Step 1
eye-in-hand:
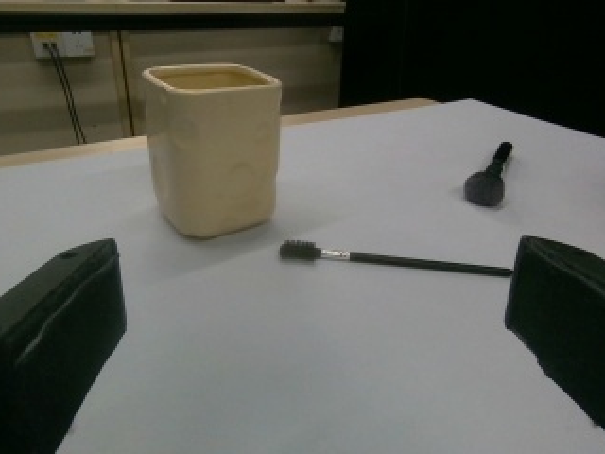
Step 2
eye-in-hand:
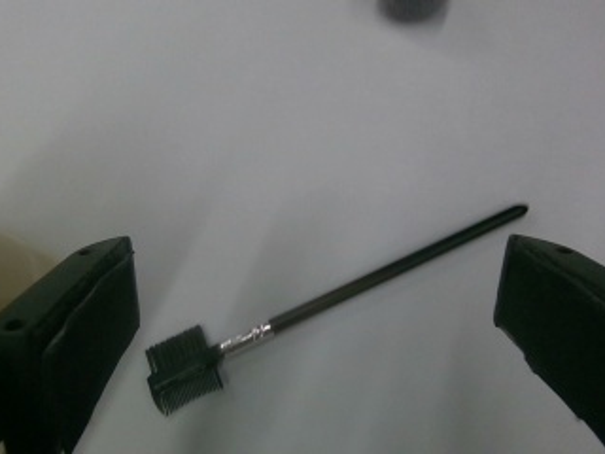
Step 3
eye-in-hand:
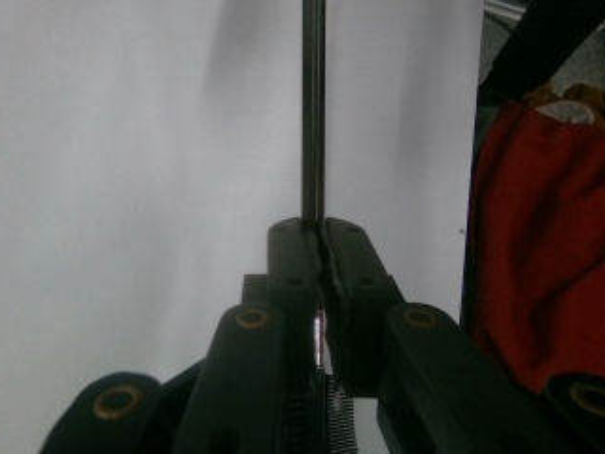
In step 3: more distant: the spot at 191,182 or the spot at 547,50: spot at 547,50
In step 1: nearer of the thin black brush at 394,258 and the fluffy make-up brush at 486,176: thin black brush
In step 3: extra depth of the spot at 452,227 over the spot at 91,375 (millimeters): 50
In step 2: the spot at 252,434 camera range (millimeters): 145
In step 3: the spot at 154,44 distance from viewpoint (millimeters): 183
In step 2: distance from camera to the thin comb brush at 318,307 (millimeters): 159
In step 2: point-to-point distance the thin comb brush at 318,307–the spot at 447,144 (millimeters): 92
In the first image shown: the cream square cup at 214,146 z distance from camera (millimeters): 262
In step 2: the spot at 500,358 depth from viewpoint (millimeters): 157
